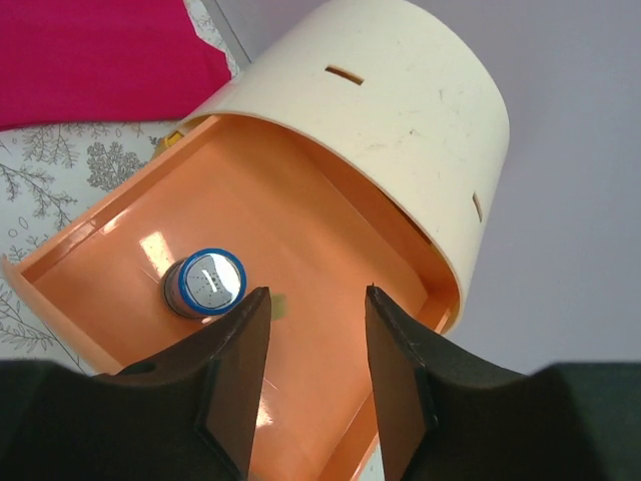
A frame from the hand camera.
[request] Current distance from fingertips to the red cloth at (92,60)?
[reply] Distance is 37 cm.
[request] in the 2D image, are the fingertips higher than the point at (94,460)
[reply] Yes.
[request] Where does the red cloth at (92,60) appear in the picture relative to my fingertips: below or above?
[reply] The red cloth at (92,60) appears above the fingertips in the picture.
